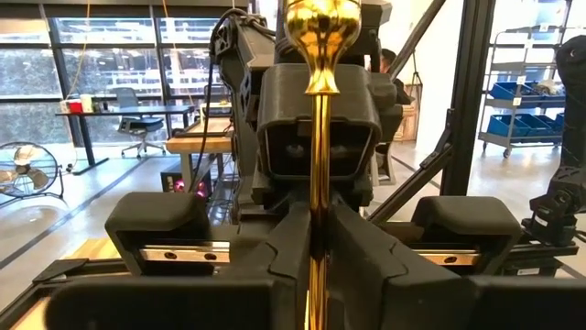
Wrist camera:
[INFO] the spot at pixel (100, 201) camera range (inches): 128.7
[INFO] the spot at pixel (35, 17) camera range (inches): 164.6
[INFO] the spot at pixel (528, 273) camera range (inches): 25.7
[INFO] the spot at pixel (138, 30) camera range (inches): 172.0
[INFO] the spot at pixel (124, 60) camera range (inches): 174.4
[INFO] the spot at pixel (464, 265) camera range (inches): 5.5
